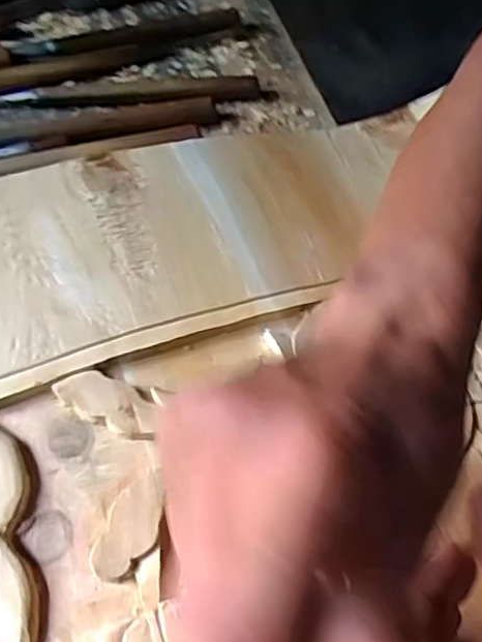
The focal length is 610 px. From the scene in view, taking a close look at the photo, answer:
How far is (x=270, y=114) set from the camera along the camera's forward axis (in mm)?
525

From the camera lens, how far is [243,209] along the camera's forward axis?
396 mm

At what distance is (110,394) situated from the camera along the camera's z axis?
31.6cm

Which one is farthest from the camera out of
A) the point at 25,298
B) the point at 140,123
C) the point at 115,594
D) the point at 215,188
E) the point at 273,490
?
the point at 140,123

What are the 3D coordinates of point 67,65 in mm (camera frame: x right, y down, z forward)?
(-136, -204, 553)

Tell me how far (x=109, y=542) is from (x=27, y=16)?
1.634 ft

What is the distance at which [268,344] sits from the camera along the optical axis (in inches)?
13.51

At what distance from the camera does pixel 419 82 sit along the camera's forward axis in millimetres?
1233

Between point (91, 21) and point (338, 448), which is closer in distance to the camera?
point (338, 448)

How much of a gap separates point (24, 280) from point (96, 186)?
7.5 cm

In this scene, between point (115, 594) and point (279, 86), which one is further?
point (279, 86)

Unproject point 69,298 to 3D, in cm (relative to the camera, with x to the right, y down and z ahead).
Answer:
(-8.9, -1.0, 34.8)

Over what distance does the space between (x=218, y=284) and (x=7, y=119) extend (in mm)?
279

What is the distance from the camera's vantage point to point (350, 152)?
0.452 meters

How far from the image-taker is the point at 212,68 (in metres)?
0.560

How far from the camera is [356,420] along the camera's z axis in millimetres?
147

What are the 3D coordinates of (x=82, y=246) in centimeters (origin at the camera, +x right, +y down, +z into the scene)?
(-8.6, -3.9, 36.8)

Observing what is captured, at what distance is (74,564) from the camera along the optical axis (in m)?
0.277

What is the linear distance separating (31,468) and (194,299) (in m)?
0.121

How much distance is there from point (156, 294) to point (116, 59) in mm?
293

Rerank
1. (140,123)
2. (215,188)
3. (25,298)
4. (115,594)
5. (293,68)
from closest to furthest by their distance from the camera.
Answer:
(115,594) → (25,298) → (215,188) → (140,123) → (293,68)

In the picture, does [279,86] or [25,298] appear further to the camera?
[279,86]

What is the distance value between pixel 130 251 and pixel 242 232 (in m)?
0.067
